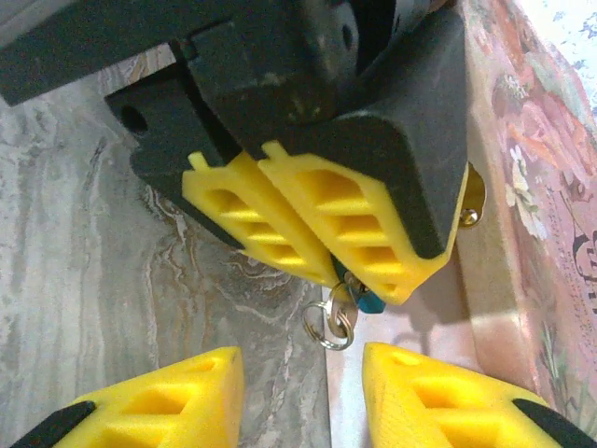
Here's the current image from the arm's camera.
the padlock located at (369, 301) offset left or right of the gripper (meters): right 0.019
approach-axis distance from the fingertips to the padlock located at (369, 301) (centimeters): 1.3
